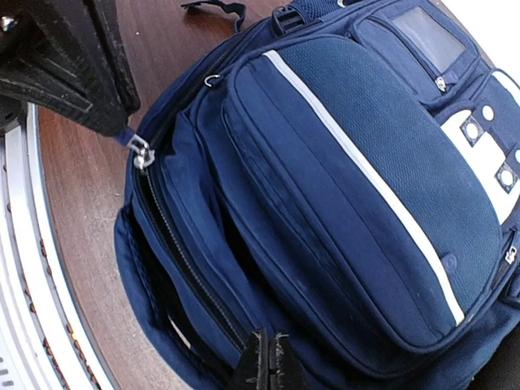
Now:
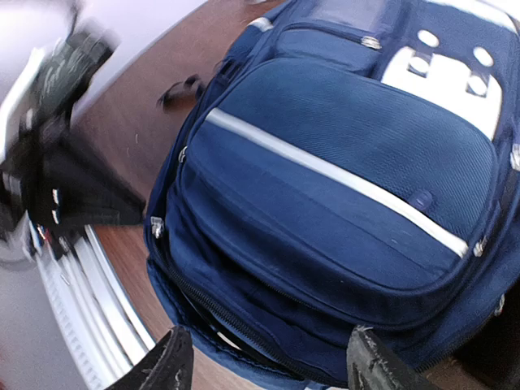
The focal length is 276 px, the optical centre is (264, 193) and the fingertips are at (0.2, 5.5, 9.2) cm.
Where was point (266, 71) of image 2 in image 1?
[340, 46]
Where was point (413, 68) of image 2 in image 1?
[466, 131]
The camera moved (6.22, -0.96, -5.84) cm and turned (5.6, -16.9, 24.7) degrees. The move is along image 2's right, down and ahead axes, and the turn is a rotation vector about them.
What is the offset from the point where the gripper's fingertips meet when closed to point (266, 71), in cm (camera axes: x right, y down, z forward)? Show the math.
In image 1: (340, 46)
Lens distortion: large, but it has little effect on this depth
Corrected for the turn = (340, 46) rotated by (-5.6, 16.9, -24.7) degrees = (358, 30)
Disparity in x = 358 - 266 = 92 px
Pixels from centre = 358 - 264 = 94 px
Depth = (focal length × move right - pixels from centre × move ahead) / disparity = (276 × 6.22 - 94 × (-5.84)) / 92 = (1716.72 - (-548.96)) / 92 = 2265.68 / 92 = 24.6 cm
Right of the camera ≈ 0.2 cm
Down from the camera ≈ -11.7 cm
Offset = (right, down, depth) - fingertips = (0.2, -11.7, 24.6) - (0.2, 5.5, 9.2) = (0.0, -17.2, 15.4) cm
If I closed now, would that point be between the fingertips? no
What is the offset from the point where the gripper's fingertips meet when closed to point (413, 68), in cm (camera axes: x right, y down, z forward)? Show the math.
In image 1: (466, 131)
Lens distortion: too large to triangulate
Depth by eye ≈ 20.9 cm
Right of the camera ≈ 13.6 cm
Down from the camera ≈ -11.4 cm
Offset = (right, down, depth) - fingertips = (13.6, -11.4, 20.9) - (0.2, 5.5, 9.2) = (13.4, -16.9, 11.7) cm
If I closed now, would that point be between the fingertips? no
